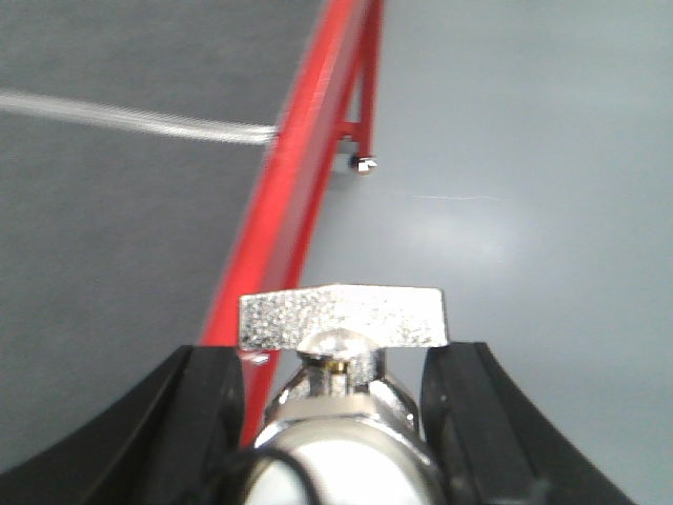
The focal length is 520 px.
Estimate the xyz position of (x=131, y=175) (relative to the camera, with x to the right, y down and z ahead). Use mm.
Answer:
(-213, -60, 580)

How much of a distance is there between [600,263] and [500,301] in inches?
11.51

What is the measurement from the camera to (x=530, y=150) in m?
1.572

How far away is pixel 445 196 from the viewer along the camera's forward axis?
5.060ft

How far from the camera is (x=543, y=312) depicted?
1.360m

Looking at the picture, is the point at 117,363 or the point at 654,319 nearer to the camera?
the point at 117,363

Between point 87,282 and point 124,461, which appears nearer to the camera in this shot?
point 124,461

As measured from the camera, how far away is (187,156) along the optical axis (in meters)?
0.590

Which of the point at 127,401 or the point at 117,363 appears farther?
the point at 117,363

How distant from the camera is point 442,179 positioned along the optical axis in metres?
1.567

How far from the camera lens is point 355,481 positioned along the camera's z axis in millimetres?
84

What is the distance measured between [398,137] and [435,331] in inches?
62.09

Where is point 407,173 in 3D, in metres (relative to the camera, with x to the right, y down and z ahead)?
(0.255, -0.172, 1.592)

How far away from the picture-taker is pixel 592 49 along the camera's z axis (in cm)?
170.9

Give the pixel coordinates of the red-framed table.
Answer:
(300, 189)

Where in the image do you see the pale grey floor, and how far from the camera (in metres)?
(525, 210), 1.493 metres

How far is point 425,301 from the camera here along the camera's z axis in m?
0.127

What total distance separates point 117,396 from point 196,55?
448 millimetres

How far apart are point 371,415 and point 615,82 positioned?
1.865 m
